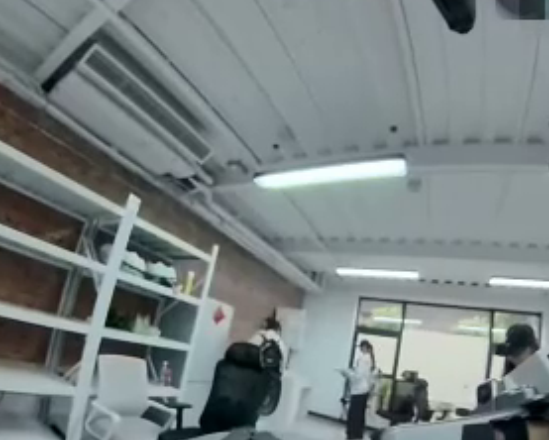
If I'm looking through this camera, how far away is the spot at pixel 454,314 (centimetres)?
Looks like 487.1 centimetres.
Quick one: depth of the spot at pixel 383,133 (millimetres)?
That's 2318 millimetres.
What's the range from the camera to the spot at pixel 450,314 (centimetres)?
It's roughly 490.4 centimetres from the lens.
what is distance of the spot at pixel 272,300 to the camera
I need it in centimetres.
Maybe 493.2 centimetres.
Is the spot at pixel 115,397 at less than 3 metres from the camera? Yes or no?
yes
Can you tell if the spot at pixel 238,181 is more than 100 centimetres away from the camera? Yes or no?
yes
